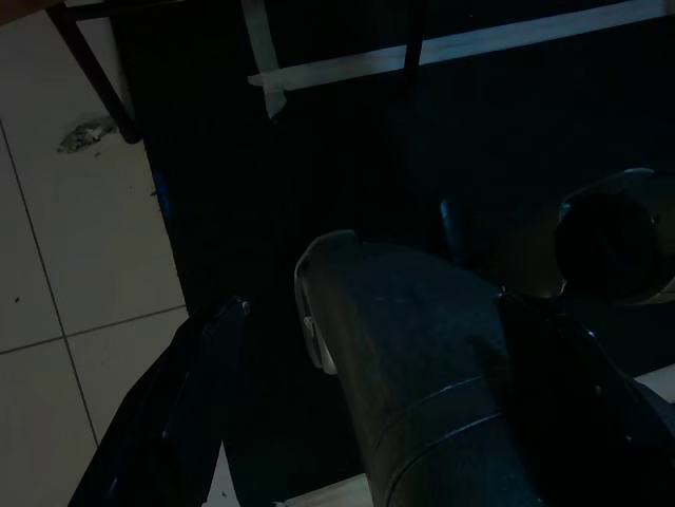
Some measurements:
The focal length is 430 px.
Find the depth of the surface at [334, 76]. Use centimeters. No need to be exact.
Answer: Approximately 58 cm.
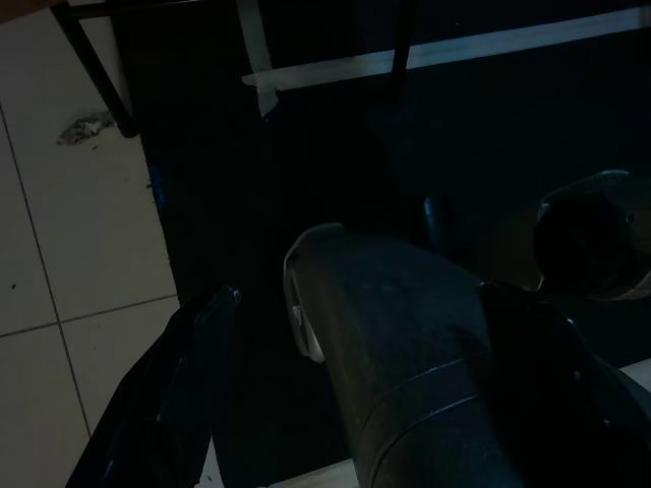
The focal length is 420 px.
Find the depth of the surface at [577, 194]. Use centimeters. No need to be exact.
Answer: Approximately 30 cm.
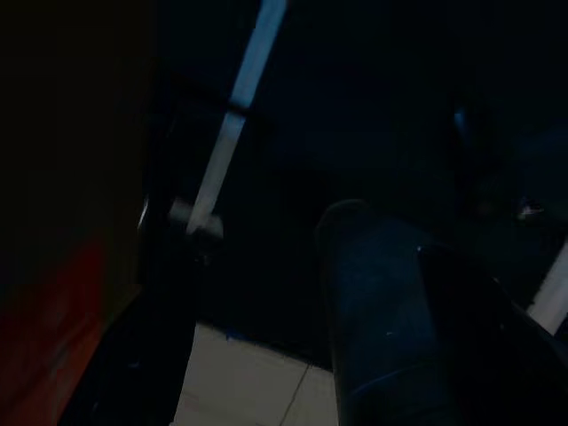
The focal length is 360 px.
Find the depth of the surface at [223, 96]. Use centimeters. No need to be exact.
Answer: Approximately 56 cm.
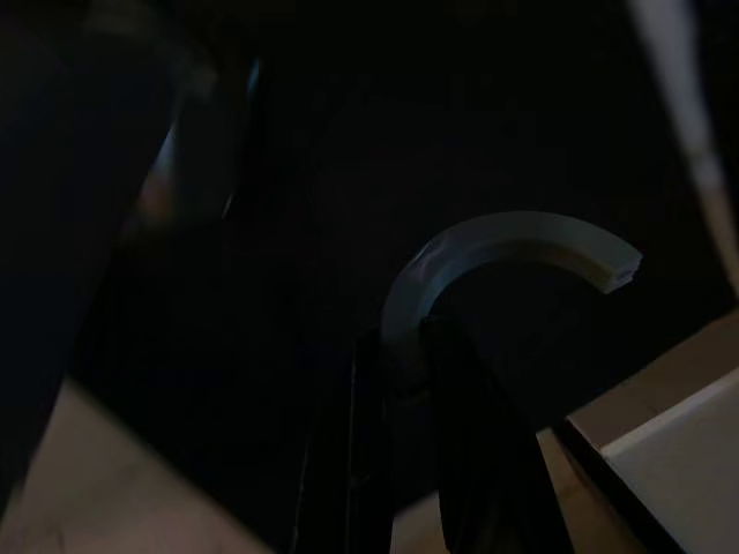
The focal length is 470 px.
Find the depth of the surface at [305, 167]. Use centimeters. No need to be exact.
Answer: Approximately 46 cm.
